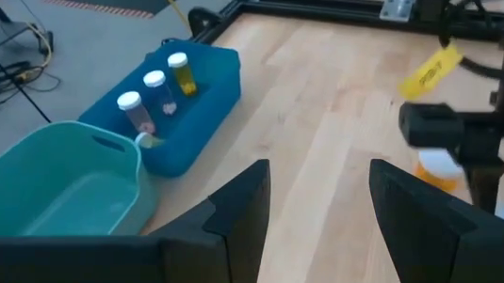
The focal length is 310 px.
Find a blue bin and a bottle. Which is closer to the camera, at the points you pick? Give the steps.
Blue bin: at (187, 128), depth: about 34.1 cm
Bottle: at (176, 60), depth: about 41.6 cm
Compare the depths: 34.1 < 41.6
Answer: blue bin
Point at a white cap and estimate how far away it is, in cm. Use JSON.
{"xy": [128, 100], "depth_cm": 36.4}
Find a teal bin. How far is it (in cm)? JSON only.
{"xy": [70, 184], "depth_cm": 35.0}
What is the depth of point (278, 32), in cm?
57.0
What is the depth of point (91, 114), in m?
0.36
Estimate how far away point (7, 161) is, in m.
0.30
